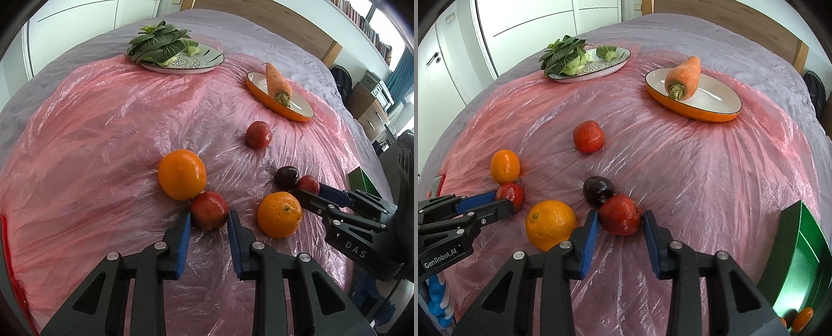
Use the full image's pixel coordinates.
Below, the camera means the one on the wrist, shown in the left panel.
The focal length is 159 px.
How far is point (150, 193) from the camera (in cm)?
12.2
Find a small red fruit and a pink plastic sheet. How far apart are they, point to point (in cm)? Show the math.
Small red fruit: pixel (209, 209), depth ≈ 11.5 cm
Pink plastic sheet: pixel (103, 128), depth ≈ 12.8 cm
Offset across the image ≈ 12.6 cm
Depth offset = 12.8 - 11.5 = 1.3 cm
Total distance = √(offset across the image² + depth offset²) = √(12.6² + 1.3²) = 12.7 cm
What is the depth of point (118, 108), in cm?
14.4
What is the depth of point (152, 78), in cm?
19.3
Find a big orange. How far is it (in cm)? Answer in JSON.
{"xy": [182, 174], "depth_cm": 11.6}
